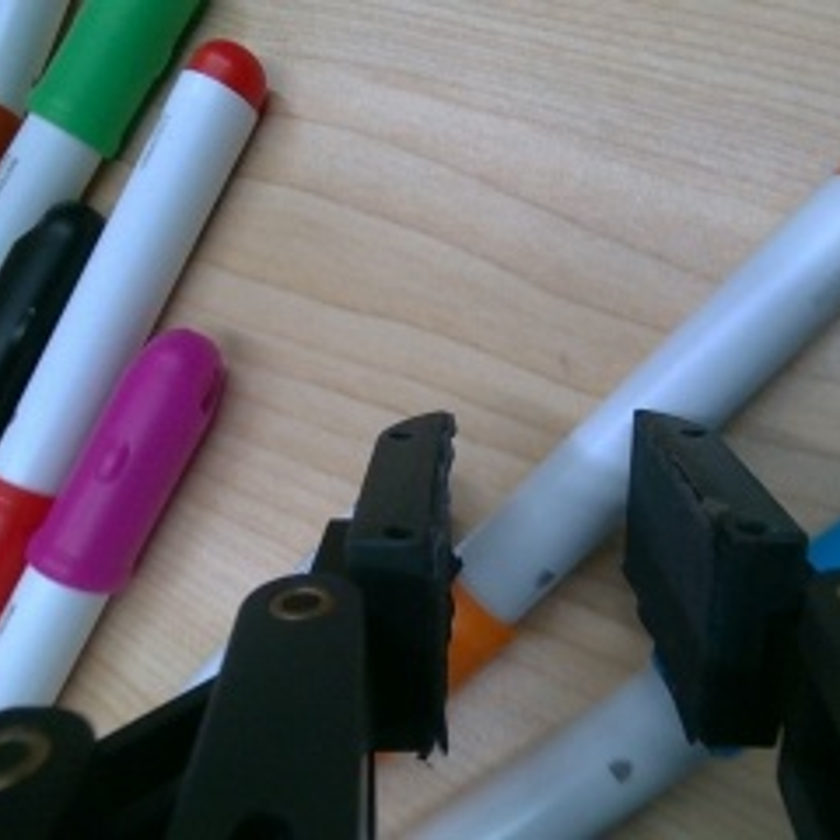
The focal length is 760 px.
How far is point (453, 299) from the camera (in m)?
0.13
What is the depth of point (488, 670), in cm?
12.2
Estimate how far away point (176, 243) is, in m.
0.14
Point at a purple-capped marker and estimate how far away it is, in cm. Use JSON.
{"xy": [85, 544], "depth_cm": 12.7}
